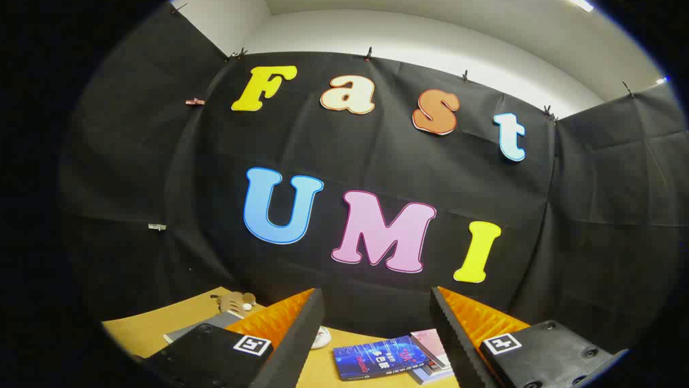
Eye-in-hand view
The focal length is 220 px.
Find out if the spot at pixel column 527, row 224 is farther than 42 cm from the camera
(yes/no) Yes.
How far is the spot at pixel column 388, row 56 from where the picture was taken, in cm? 99.7 cm.
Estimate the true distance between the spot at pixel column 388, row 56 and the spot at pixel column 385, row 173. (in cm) 80.2 cm.
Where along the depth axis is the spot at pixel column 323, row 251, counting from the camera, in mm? 831 mm.
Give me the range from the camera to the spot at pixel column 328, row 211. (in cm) 84.7 cm.
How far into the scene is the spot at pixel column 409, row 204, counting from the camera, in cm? 82.6 cm.
